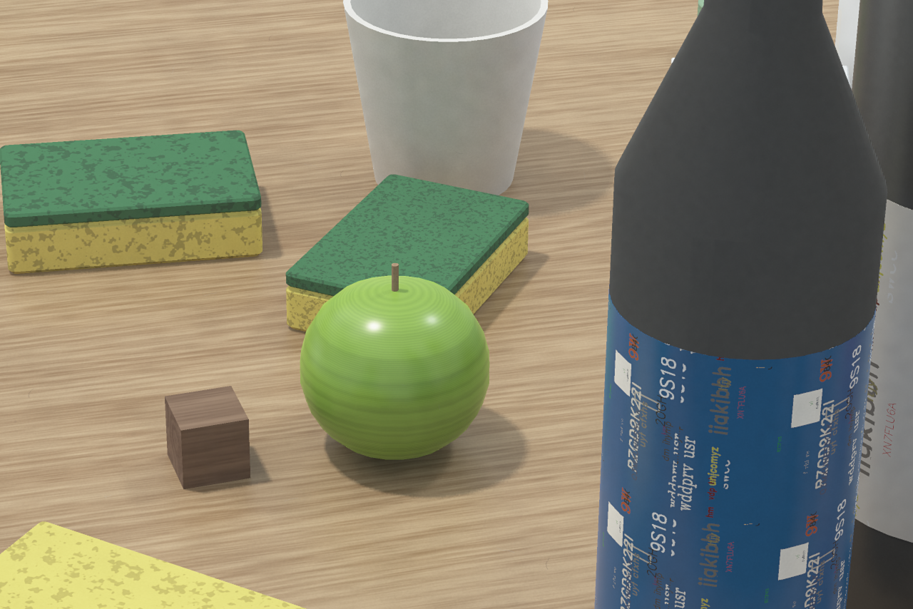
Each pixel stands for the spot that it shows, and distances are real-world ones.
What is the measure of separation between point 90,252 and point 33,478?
0.518 feet

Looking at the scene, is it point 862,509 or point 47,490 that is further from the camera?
point 47,490

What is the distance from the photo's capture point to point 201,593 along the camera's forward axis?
0.811m

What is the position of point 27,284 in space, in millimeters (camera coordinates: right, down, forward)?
(-174, -8, 1070)

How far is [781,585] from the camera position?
761 millimetres

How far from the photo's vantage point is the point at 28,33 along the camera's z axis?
4.250ft

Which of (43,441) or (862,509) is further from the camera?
(43,441)

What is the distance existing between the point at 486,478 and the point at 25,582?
0.642ft

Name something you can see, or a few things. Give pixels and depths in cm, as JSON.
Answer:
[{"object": "cube", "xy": [207, 437], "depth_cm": 93.1}]

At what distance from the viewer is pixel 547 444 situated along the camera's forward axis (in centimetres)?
96.7

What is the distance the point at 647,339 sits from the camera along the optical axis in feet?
2.409

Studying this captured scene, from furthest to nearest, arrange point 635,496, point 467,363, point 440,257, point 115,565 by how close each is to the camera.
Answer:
point 440,257
point 467,363
point 115,565
point 635,496

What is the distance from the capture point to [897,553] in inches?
33.35

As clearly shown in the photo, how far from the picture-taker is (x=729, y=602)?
762mm

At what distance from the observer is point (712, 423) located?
73.4 cm

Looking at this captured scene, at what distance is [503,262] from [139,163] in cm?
16.1

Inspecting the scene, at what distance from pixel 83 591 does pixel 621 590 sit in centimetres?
16.6

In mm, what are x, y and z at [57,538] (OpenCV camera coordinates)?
(-126, 74, 837)
